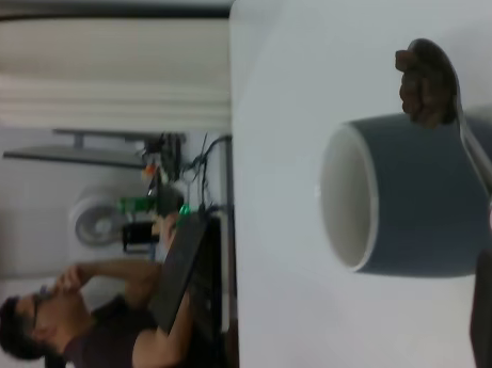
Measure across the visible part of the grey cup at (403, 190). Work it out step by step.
True size ≈ 8.1 cm
Endpoints: (394, 115), (414, 275)
Size in pixels = √((414 − 394)² + (275 − 115)²) = 161 px
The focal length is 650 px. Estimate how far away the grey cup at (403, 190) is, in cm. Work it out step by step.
Depth = focal length × true size ÷ size in pixels = 650 × 8.1 ÷ 161 = 32.7 cm
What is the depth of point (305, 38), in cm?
64.4
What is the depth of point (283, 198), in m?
0.726
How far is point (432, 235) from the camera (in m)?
0.311
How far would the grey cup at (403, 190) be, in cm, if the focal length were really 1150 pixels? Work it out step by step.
Depth = focal length × true size ÷ size in pixels = 1150 × 8.1 ÷ 161 = 57.9 cm
